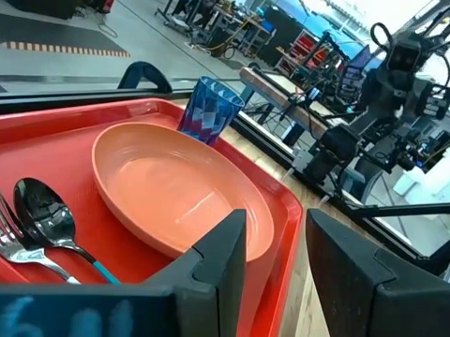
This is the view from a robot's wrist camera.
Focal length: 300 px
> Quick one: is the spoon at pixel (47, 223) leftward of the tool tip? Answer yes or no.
Yes.
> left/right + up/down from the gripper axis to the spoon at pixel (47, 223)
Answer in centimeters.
18.0 centimeters to the left and 7.0 centimeters down.
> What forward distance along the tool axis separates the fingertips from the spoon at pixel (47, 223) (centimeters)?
12.2 centimeters.
